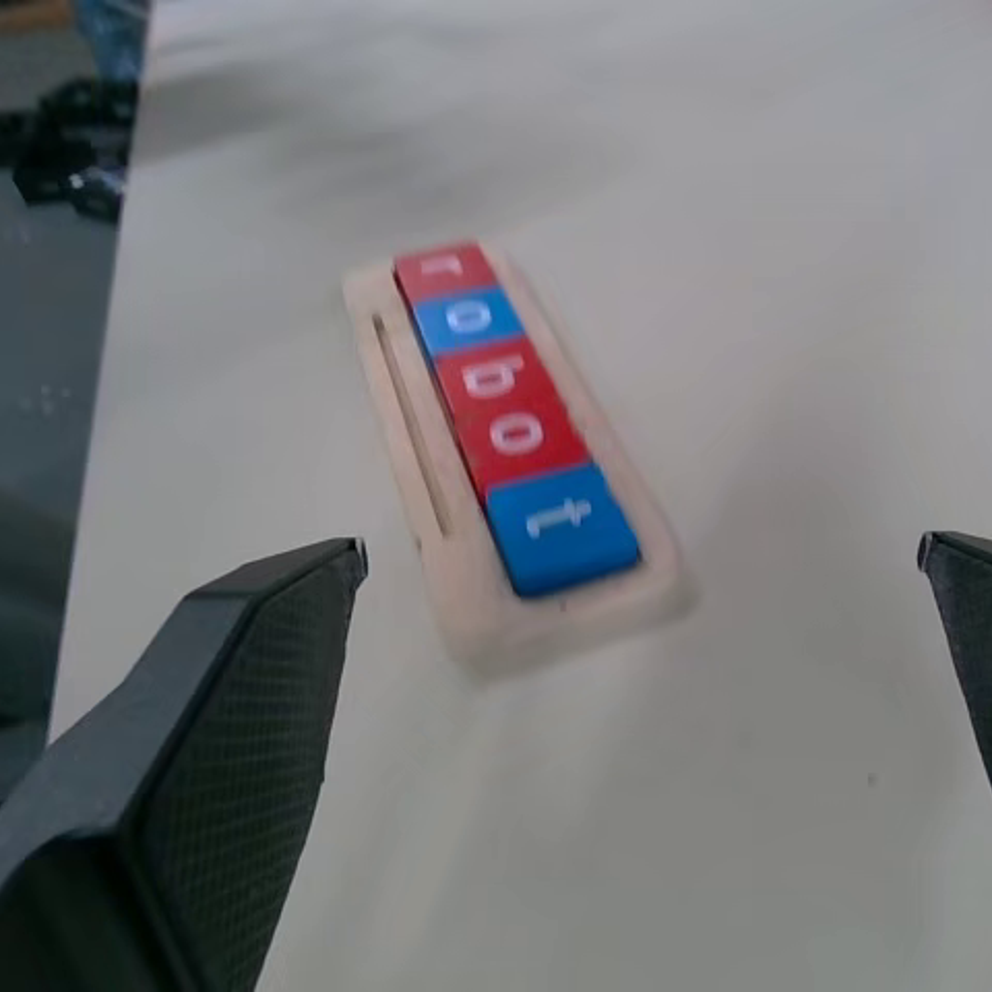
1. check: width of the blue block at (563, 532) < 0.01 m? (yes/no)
No.
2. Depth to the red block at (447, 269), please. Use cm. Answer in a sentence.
Seen from the camera, the red block at (447, 269) lies at a depth of 30.2 cm.
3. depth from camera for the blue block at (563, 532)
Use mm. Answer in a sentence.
The range from the camera to the blue block at (563, 532) is 211 mm.
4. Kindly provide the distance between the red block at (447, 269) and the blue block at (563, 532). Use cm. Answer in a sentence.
The blue block at (563, 532) lies at a distance from the red block at (447, 269) of about 13.9 cm.
